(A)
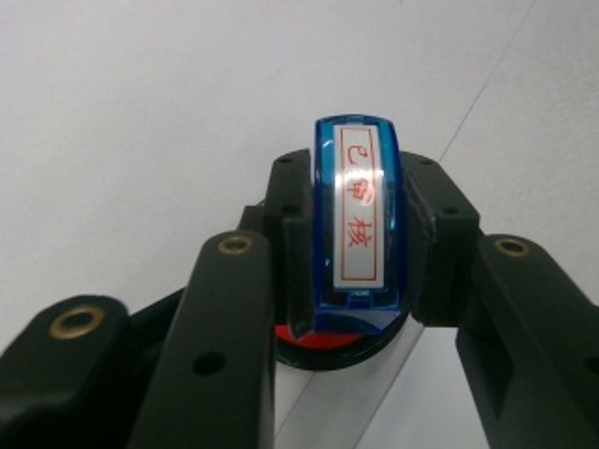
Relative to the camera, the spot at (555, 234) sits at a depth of six inches.
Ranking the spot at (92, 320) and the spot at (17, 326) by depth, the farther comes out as the spot at (17, 326).
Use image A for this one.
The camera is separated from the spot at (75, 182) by seven inches.
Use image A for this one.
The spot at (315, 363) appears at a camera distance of five inches.
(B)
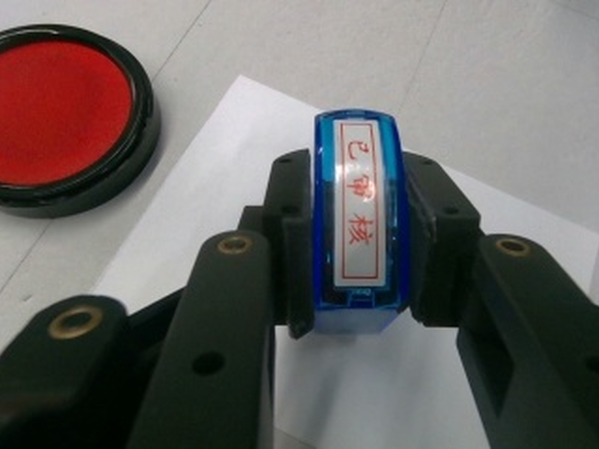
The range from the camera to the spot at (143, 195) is six inches.
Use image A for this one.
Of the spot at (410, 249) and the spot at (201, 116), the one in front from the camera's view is the spot at (410, 249).
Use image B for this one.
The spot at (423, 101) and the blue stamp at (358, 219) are four inches apart.
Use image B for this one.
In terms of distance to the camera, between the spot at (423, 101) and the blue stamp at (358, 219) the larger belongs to the spot at (423, 101).
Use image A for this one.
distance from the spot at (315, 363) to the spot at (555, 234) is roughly four inches
